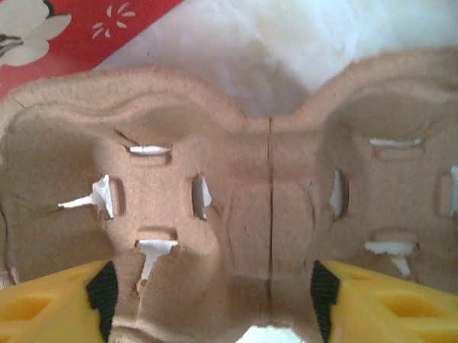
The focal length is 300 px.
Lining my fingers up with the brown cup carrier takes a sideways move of 5.8 cm to the right.
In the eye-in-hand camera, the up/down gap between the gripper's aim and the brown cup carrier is 0.9 cm up.
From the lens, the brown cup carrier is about 13.1 cm away.
